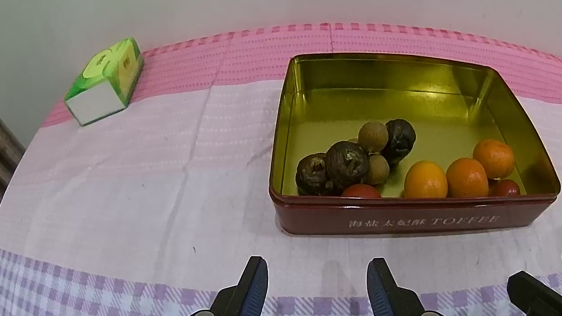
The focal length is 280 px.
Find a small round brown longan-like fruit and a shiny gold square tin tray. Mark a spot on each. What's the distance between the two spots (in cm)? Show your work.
Small round brown longan-like fruit: at (374, 133), depth ≈ 21.4 cm
Shiny gold square tin tray: at (455, 104), depth ≈ 28.8 cm
Offset in the image plane ≈ 12.9 cm
Depth offset = 28.8 − 21.4 = 7.4 cm
Total distance = √(offset in the image plane² + depth offset²) = √(12.9² + 7.4²) = 14.9 cm
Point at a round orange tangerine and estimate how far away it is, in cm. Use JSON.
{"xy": [425, 179], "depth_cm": 20.0}
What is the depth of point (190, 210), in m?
0.23
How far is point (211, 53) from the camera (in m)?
0.38
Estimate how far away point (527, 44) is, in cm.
36.9
